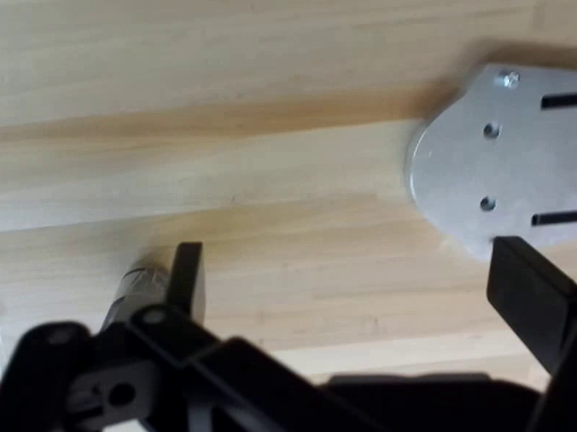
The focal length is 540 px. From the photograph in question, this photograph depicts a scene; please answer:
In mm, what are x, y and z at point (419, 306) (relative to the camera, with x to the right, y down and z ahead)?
(130, 91, 552)

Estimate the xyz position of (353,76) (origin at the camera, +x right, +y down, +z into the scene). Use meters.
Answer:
(0.055, -0.120, 0.460)

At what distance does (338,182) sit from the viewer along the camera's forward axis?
0.495 m

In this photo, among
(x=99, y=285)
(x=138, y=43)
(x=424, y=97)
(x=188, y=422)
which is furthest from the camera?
(x=99, y=285)

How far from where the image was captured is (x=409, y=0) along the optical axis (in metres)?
0.442

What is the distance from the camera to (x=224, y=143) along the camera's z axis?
0.471 m

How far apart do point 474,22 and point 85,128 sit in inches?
13.43

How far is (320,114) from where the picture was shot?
0.470m

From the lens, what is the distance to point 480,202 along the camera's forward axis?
0.503 meters

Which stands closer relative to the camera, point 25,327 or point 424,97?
point 424,97

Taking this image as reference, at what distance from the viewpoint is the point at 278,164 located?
0.482m

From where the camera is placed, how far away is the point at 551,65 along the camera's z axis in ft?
1.563

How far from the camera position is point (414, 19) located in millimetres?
448

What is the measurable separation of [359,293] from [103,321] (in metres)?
0.257

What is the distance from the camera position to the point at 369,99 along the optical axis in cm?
46.9

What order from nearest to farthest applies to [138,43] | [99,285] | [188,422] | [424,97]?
[188,422] → [138,43] → [424,97] → [99,285]

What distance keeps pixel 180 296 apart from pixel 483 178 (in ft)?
1.381

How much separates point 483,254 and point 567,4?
0.739ft

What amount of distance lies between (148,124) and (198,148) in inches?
1.90

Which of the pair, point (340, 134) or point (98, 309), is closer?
point (340, 134)

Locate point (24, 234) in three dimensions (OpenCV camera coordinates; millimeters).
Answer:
(-247, 18, 484)

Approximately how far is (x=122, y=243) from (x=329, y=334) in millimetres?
227

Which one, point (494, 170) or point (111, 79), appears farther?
point (494, 170)
